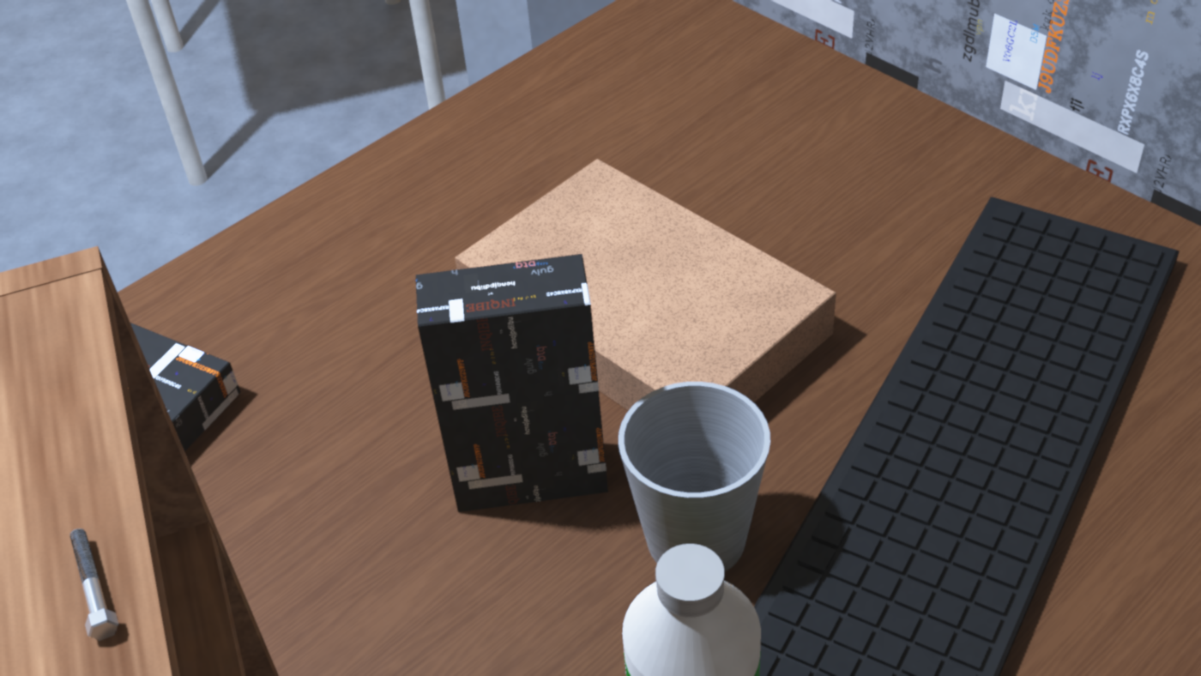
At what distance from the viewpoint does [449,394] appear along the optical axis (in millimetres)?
772

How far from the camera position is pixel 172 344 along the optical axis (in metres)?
0.919

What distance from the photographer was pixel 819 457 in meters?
0.859

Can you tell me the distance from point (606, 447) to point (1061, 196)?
0.392m

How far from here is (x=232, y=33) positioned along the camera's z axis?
2.438 m

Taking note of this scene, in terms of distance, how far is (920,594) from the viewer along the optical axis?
766 millimetres

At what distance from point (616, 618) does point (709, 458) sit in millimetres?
106

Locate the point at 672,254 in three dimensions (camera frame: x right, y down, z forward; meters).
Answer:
(0.047, -0.055, 0.937)

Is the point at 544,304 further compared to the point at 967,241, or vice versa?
the point at 967,241

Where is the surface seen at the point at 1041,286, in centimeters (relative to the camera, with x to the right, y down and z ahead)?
(28.7, -3.3, 92.5)

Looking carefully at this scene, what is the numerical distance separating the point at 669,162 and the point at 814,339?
0.220 m

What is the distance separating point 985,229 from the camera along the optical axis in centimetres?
96.8

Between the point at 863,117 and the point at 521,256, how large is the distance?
31.5cm

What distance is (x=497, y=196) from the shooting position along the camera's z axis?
1050 millimetres

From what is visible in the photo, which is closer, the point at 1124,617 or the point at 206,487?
the point at 1124,617

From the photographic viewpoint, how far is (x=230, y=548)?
83.8 cm

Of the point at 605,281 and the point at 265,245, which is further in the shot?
the point at 265,245

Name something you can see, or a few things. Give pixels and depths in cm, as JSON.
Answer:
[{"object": "bolt", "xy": [99, 612], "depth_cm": 41.0}, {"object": "keyboard", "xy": [967, 456], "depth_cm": 83.3}]
